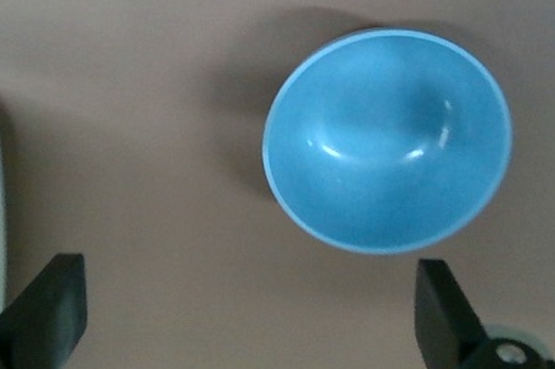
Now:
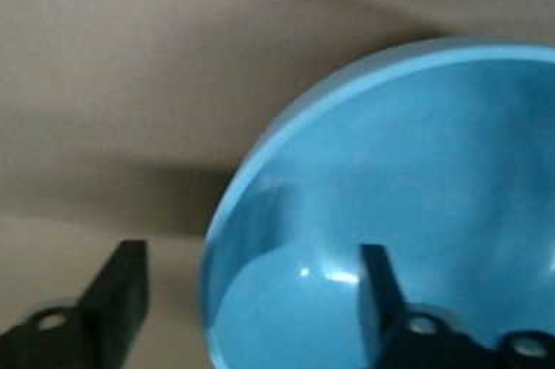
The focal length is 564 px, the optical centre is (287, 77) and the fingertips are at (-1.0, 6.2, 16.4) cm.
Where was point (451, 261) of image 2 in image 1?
[389, 137]
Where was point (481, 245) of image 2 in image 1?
[403, 130]
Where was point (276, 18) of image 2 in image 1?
[299, 15]
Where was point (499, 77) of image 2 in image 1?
[405, 45]
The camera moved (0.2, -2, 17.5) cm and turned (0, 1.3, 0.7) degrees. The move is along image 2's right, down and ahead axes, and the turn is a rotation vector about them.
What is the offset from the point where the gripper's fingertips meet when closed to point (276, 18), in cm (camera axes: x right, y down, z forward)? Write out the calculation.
In image 1: (299, 15)
Lens distortion: small
With the camera's turn undone = (299, 15) rotated by (0, -1.3, -0.7) degrees = (285, 15)
Parallax in x = 285 − 276 = 9 px, too small to triangulate
Depth ≈ 16.9 cm
Right of the camera = (x − centre x) × depth ÷ focal length = (276 − 287) × 16.9 ÷ 564 = -0.3 cm
Down from the camera = (y − centre y) × depth ÷ focal length = (18 − 77) × 16.9 ÷ 564 = -1.8 cm
From the fingertips = (right, down, depth) − fingertips = (-0.3, -1.8, 16.9) − (-1.0, 6.2, 16.4) = (0.7, -8.0, 0.5) cm
Between the fingers? no
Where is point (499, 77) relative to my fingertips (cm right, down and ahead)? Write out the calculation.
In image 1: (405, 45)
Lens distortion: small
With the camera's turn undone = (405, 45) rotated by (0, -1.3, -0.7) degrees = (391, 44)
Parallax in x = 391 − 499 = -108 px
Pixels from centre = 391 − 287 = 104 px
Depth = (focal length × move right − pixels from centre × move ahead) ÷ parallax = (564 × 0.2 − 104 × 17.5) ÷ (-108) = (112.8 − 1820) ÷ (-108) = -1707.2 ÷ (-108) = 15.8 cm
Right of the camera = (x − centre x) × depth ÷ focal length = (499 − 287) × 15.8 ÷ 564 = 5.9 cm
Down from the camera = (y − centre y) × depth ÷ focal length = (77 − 77) × 15.8 ÷ 564 = 0.0 cm
From the fingertips = (right, down, depth) − fingertips = (5.9, 0.0, 15.8) − (-1.0, 6.2, 16.4) = (6.9, -6.2, -0.6) cm
Between the fingers? no
